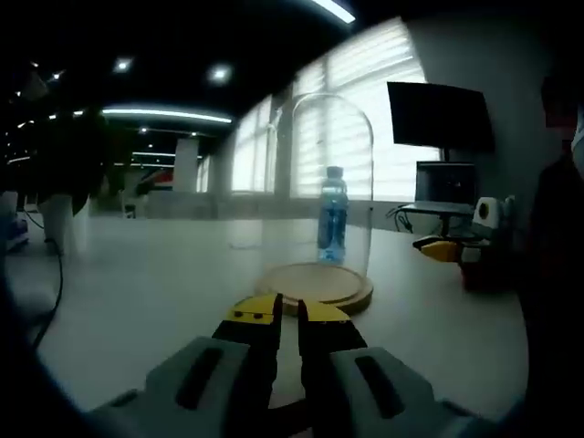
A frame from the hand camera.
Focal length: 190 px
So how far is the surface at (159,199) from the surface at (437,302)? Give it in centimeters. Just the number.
122.0
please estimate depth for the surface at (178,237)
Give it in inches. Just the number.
21.6
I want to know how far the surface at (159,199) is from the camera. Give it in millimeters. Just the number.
895
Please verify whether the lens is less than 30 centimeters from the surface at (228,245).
no
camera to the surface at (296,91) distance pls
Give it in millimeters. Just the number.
2466
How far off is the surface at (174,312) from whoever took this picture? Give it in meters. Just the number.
0.167
